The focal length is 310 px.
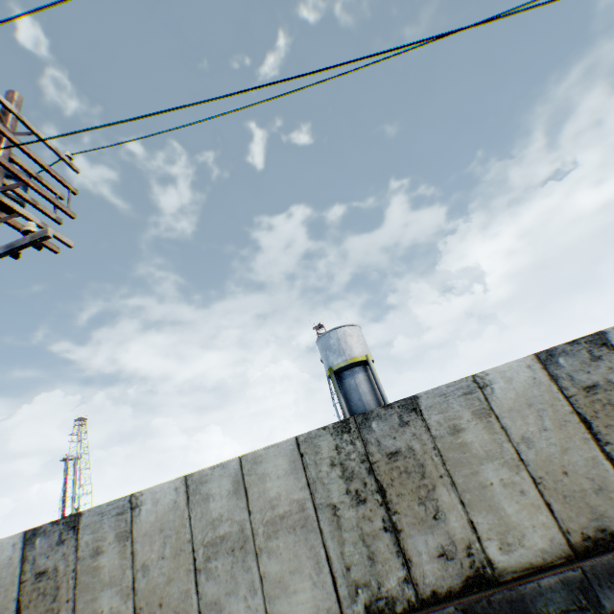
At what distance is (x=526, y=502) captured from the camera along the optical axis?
5016mm

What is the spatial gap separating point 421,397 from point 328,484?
2410 millimetres

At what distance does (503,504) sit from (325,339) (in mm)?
20650

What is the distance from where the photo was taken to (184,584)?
551cm

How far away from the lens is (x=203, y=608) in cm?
531

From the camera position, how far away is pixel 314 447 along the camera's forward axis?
6012mm

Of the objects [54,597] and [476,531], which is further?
[54,597]

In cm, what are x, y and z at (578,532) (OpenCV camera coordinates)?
(419, 348, 473)

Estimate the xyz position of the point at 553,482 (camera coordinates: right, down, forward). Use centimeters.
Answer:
(405, 288, 505)

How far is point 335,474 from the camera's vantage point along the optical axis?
226 inches

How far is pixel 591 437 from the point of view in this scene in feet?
17.0

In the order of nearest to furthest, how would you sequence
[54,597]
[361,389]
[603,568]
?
[603,568], [54,597], [361,389]

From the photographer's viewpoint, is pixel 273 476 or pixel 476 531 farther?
pixel 273 476

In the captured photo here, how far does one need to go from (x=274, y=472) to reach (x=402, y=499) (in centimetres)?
238

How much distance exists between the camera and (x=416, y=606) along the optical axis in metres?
4.77

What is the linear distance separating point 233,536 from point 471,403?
16.6 feet

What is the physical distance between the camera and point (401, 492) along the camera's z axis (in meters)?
5.41

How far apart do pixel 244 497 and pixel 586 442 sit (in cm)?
612

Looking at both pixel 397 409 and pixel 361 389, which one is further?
pixel 361 389

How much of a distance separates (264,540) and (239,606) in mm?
1012

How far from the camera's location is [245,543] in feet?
18.3

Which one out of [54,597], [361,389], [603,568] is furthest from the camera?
[361,389]

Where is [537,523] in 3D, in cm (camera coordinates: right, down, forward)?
(367, 344, 488)
